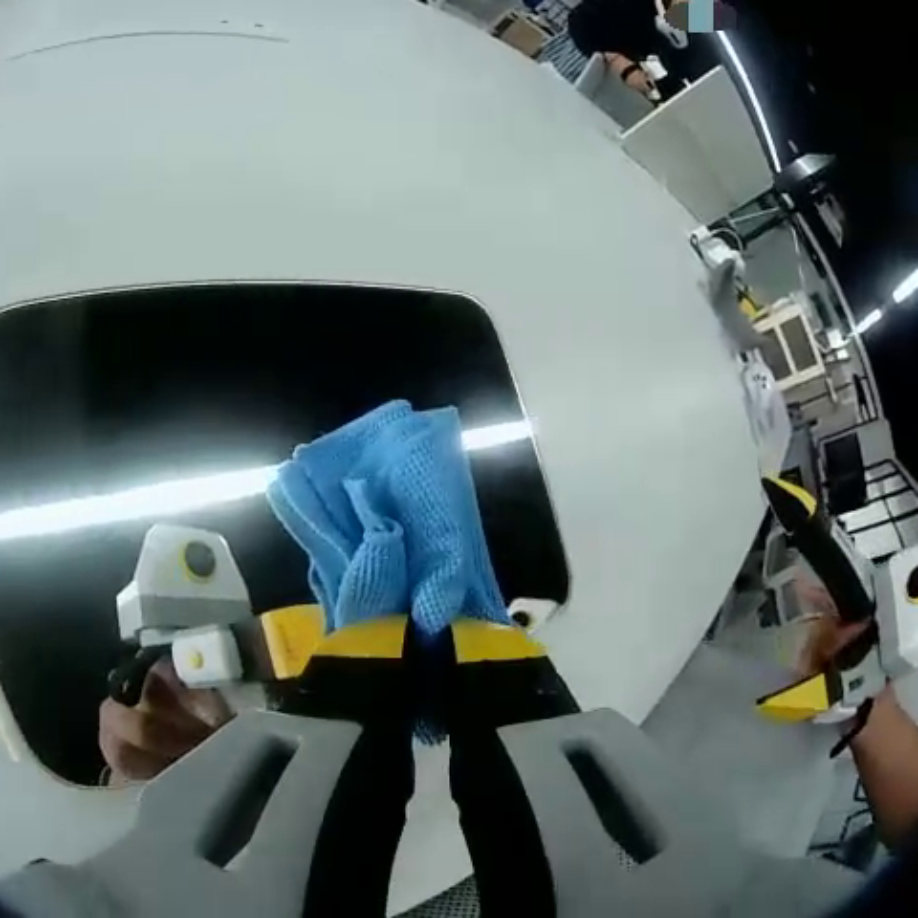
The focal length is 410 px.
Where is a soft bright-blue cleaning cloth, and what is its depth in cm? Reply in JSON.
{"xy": [375, 498], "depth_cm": 12.1}
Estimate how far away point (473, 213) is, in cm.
23.0
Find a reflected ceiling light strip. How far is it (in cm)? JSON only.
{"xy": [167, 498], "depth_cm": 10.5}
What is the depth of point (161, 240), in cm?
12.3
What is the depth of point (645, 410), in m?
0.275
